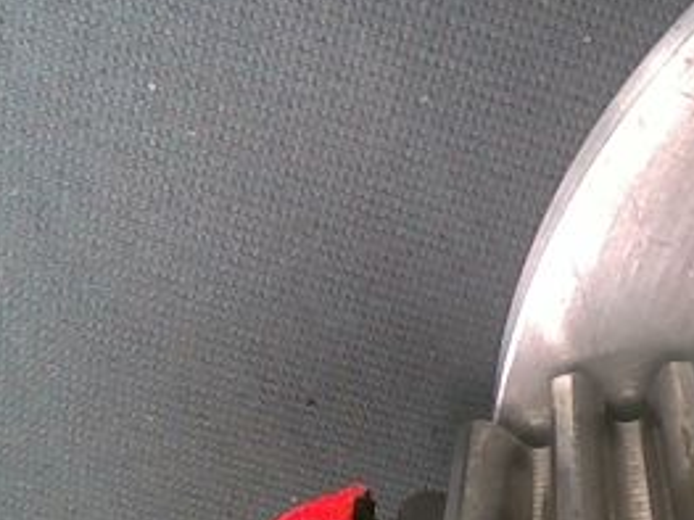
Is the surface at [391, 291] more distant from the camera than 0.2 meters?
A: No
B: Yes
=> A
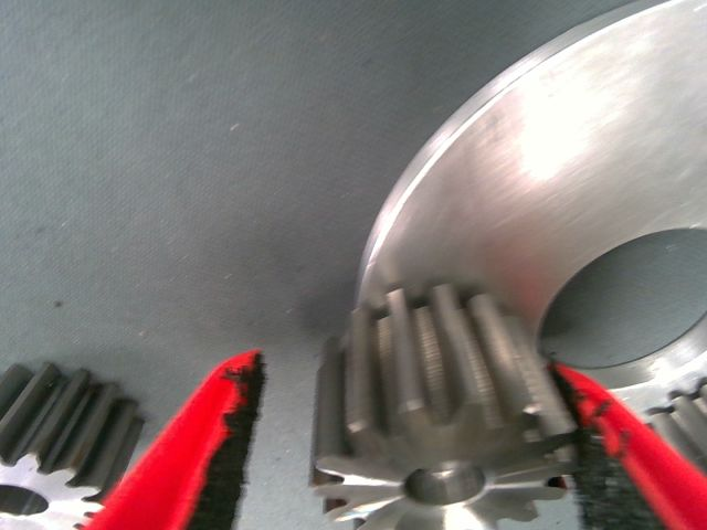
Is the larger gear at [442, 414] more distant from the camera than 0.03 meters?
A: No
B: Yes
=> B
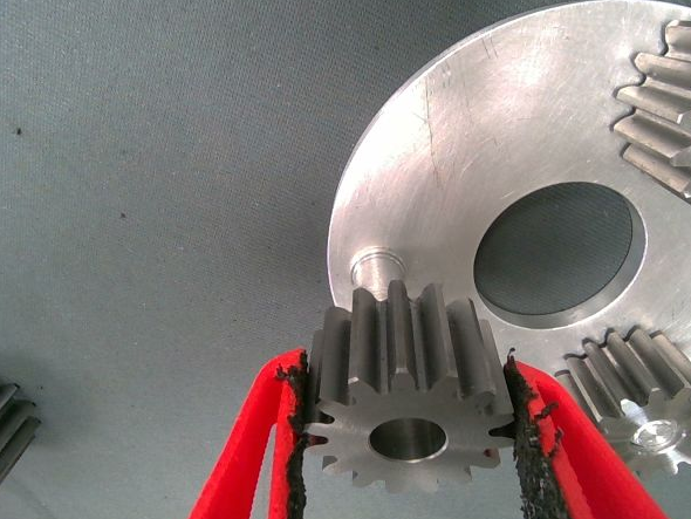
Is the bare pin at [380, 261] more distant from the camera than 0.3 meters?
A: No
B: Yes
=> A
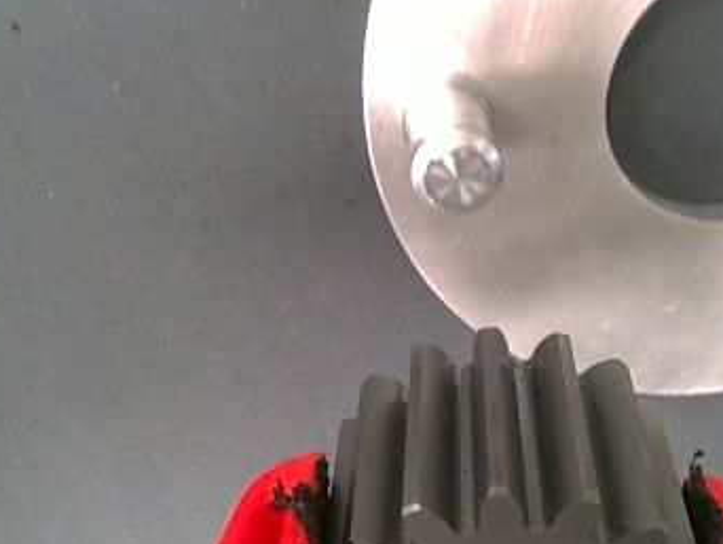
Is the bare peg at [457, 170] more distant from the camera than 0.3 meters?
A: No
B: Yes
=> A
